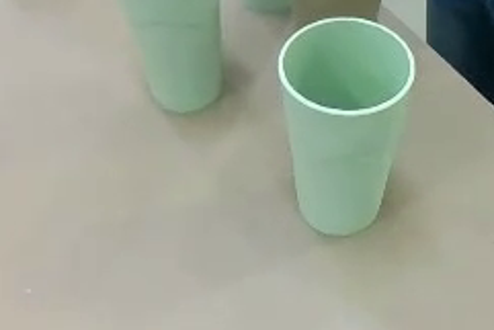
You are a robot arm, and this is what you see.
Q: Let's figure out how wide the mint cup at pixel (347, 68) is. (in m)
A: Roughly 0.075m
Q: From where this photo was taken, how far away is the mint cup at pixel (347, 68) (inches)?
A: Roughly 20.4in
